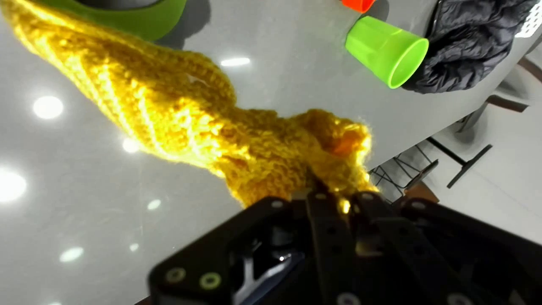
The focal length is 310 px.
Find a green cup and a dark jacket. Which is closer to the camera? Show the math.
Green cup: pixel (385, 51), depth ≈ 47.4 cm
Dark jacket: pixel (465, 47), depth ≈ 72.7 cm
Depths: 47.4 < 72.7
Closer to the camera: green cup
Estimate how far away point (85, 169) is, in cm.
37.8
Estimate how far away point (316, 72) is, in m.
0.546
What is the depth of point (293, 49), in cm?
46.9
